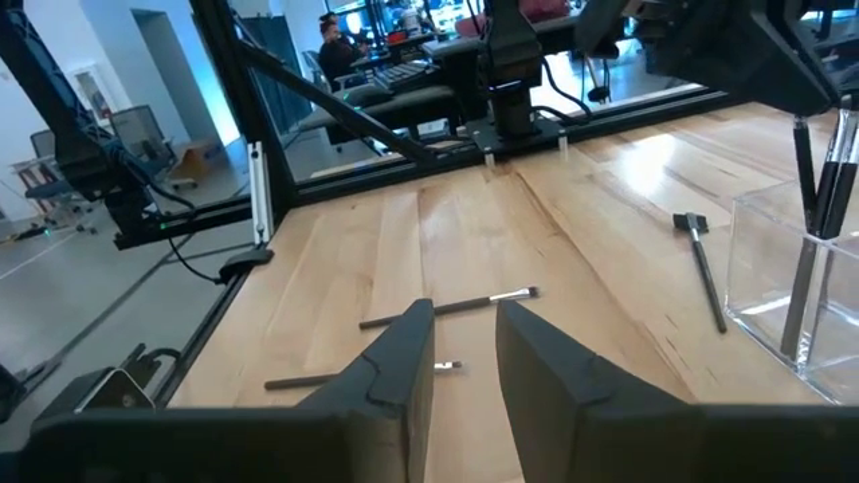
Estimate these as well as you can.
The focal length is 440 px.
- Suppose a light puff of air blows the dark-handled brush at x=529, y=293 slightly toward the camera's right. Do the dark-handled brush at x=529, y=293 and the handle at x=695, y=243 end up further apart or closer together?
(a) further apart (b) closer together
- b
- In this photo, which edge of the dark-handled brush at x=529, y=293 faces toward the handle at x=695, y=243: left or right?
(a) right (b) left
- a
